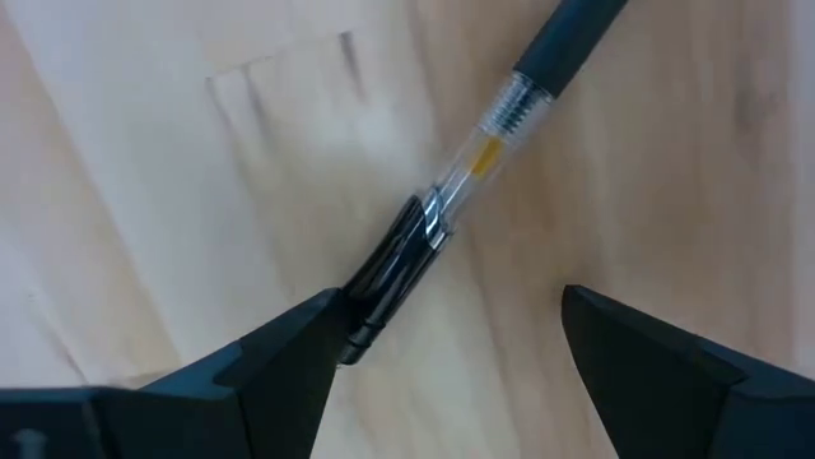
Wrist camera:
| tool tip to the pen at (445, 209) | 0.030 m |
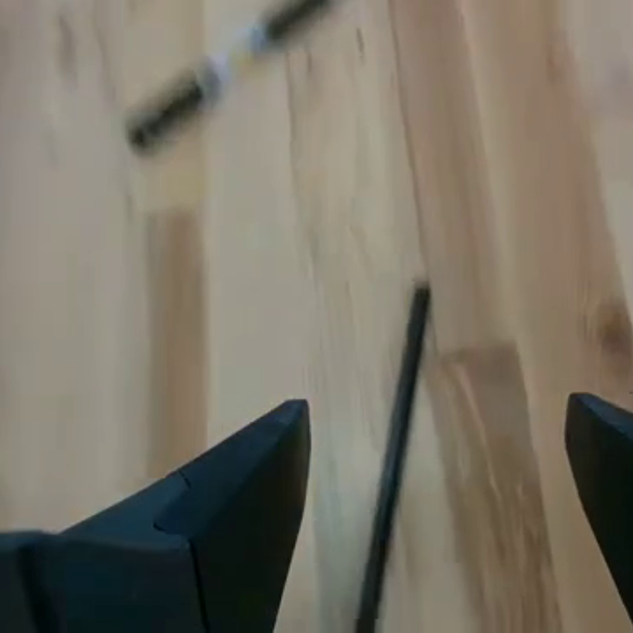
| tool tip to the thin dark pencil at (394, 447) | 0.119 m |
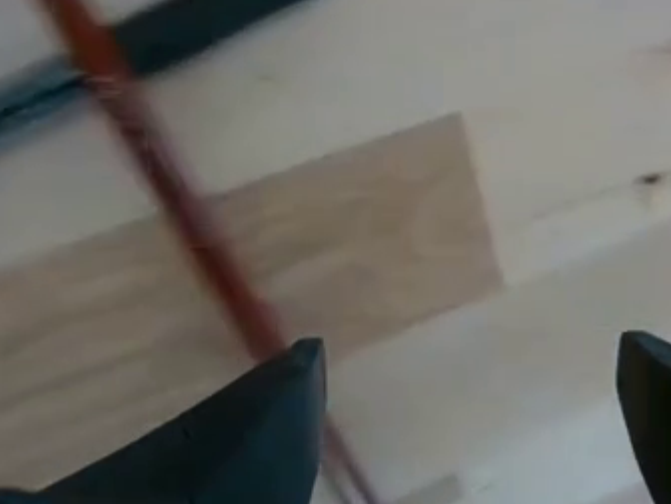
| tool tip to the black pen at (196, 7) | 0.088 m |
